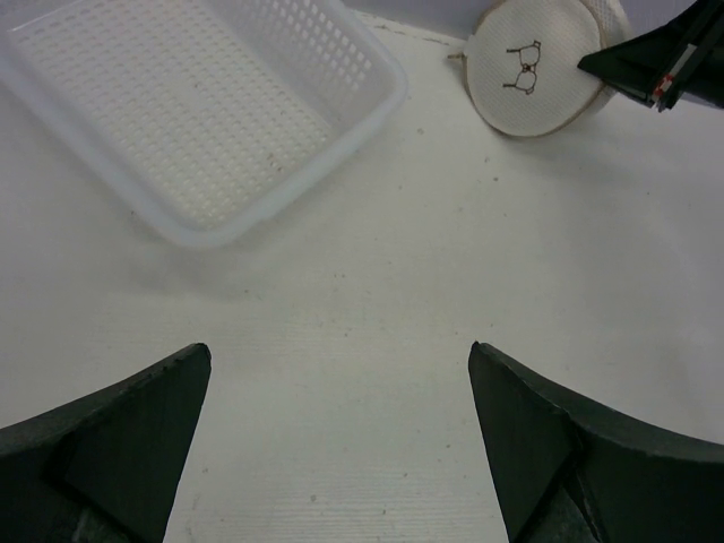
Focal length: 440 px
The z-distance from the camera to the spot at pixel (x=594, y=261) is 54 centimetres.
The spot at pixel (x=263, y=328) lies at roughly 40 centimetres from the camera.
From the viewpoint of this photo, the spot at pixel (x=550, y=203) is 55 centimetres away.
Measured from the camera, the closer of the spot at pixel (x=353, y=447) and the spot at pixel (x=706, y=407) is the spot at pixel (x=353, y=447).
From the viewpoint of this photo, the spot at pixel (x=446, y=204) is 50 centimetres away.
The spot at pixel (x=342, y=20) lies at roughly 41 centimetres from the camera.
